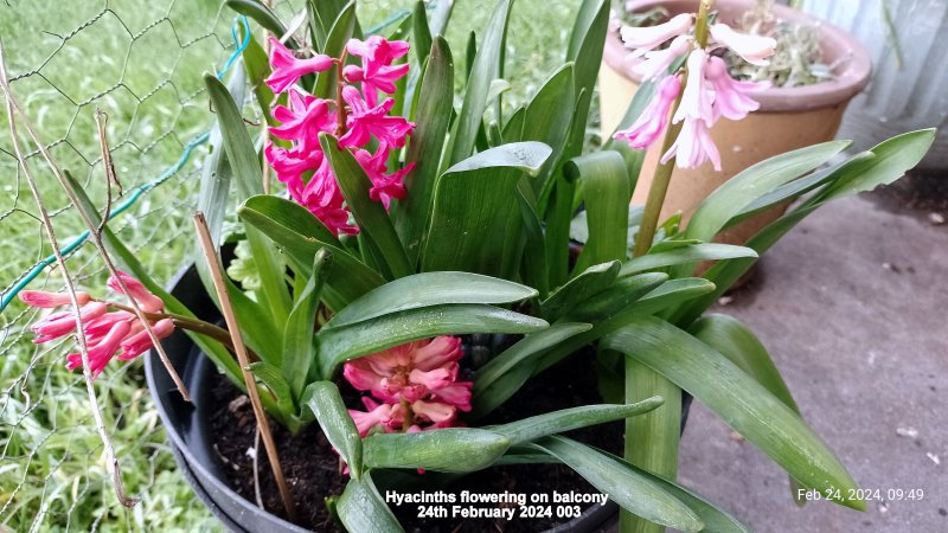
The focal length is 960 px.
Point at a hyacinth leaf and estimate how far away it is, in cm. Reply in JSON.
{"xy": [840, 186], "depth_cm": 53.0}
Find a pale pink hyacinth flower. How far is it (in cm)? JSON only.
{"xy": [102, 323], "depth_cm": 45.1}
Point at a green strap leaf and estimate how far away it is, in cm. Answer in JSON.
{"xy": [736, 402], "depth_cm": 48.5}
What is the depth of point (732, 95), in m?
0.48
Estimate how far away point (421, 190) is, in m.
0.51
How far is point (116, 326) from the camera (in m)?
0.45
